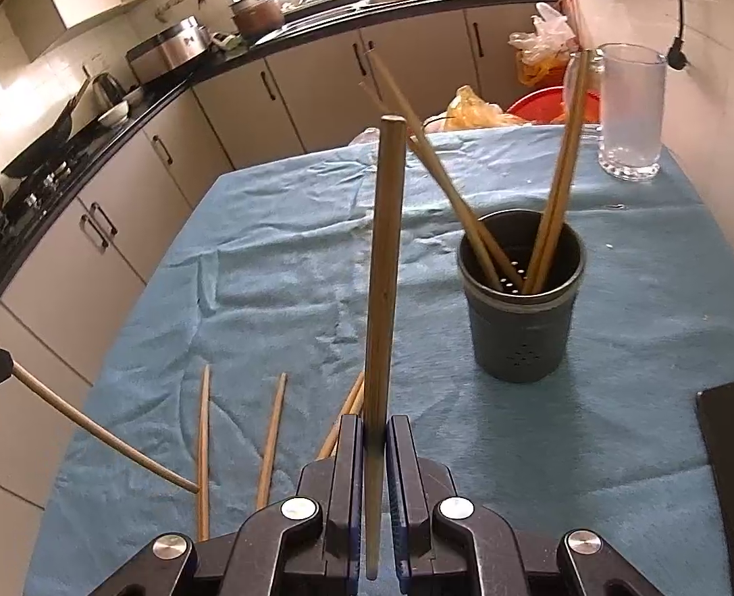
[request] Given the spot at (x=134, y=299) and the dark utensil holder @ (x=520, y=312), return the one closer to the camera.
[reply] That's the dark utensil holder @ (x=520, y=312).
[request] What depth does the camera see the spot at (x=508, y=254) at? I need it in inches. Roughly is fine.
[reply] I'd say 11 in.
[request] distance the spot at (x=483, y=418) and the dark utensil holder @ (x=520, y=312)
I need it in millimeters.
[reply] About 93 mm apart.
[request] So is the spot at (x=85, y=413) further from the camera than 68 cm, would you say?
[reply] Nope.
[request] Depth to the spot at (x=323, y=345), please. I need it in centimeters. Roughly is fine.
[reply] Maybe 36 cm.
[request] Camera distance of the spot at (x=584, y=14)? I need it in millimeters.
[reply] 833 mm.
